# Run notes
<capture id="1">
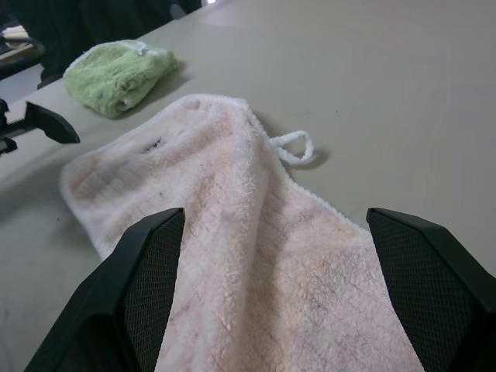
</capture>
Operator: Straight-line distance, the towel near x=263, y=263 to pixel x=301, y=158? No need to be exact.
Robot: 11 cm
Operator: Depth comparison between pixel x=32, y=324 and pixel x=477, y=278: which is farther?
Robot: pixel x=32, y=324
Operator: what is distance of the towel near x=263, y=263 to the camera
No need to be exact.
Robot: 21 cm
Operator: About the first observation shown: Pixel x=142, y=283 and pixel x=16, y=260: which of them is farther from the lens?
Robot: pixel x=16, y=260
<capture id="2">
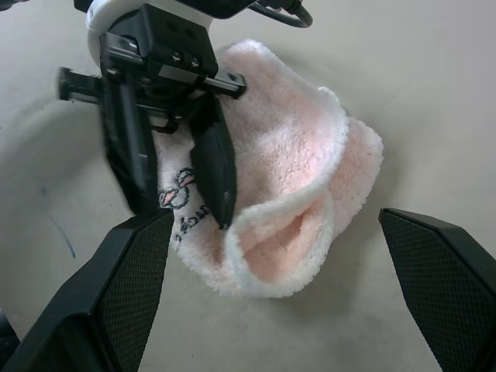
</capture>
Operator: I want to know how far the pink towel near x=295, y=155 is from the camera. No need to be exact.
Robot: 17 cm
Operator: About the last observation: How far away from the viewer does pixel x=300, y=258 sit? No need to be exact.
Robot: 15 cm
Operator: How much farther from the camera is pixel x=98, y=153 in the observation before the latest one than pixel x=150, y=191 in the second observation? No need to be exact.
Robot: 23 cm
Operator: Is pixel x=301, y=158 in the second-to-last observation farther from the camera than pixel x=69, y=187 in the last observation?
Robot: yep
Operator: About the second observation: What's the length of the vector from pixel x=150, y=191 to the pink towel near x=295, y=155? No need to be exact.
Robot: 8 cm
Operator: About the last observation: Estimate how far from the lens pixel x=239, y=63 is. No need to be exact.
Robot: 20 cm
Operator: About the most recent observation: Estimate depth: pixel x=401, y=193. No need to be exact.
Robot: 19 cm
